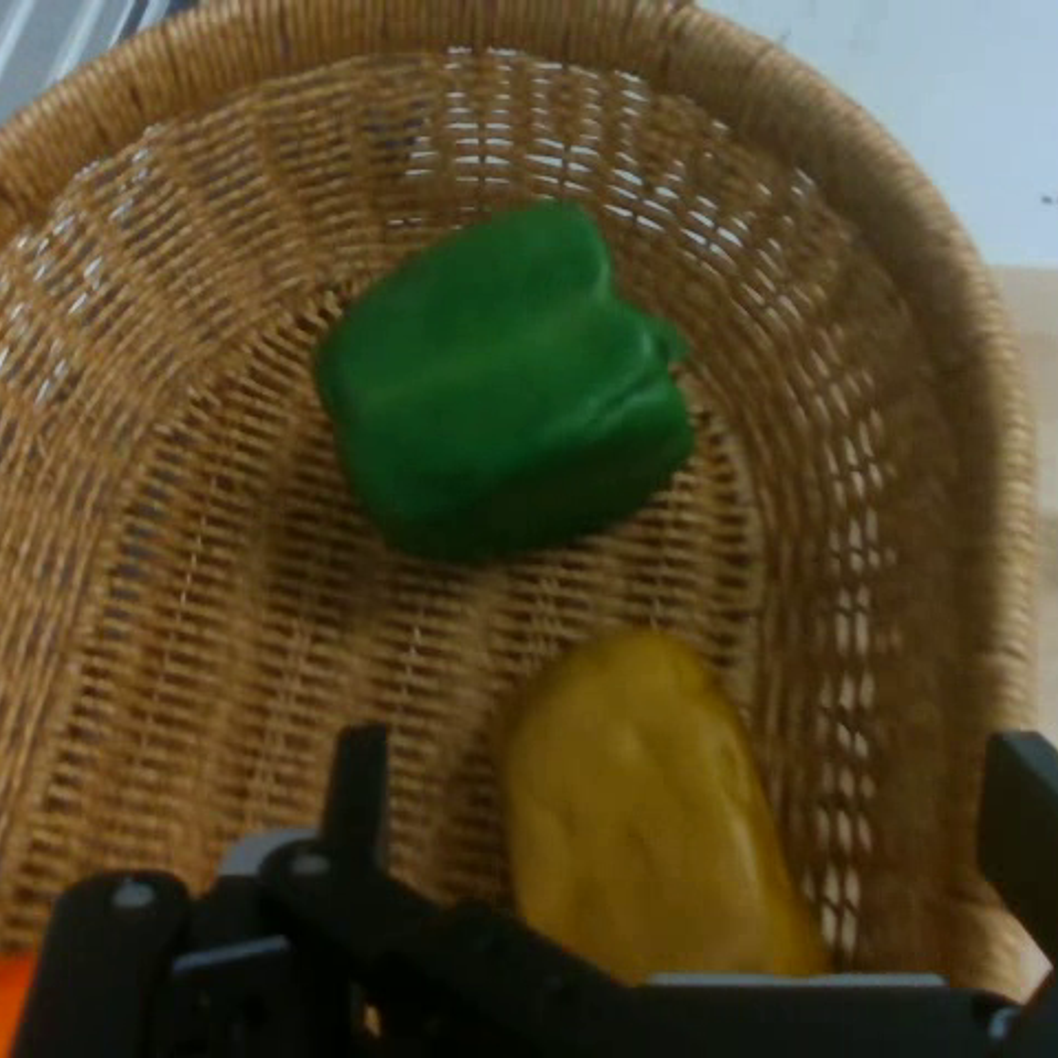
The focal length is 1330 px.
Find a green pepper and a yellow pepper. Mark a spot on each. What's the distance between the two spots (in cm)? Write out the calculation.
Green pepper: at (501, 406), depth ≈ 29.2 cm
Yellow pepper: at (644, 818), depth ≈ 28.1 cm
Difference across the image ≈ 9.3 cm
Depth difference = 29.2 - 28.1 = 1.1 cm
Distance = √(difference across the image² + depth difference²) = √(9.3² + 1.1²) = 9.4 cm
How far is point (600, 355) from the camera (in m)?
0.29
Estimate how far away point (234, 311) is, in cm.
38.2
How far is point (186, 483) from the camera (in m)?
0.37
